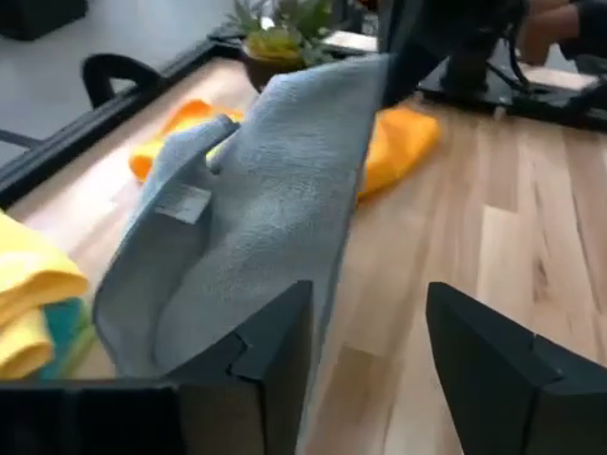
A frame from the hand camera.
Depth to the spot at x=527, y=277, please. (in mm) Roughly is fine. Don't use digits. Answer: Three hundred twenty-five millimetres.
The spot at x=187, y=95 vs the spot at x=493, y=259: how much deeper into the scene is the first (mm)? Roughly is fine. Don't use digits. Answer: One hundred ninety-eight millimetres.
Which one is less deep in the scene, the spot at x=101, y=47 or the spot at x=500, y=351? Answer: The spot at x=500, y=351.
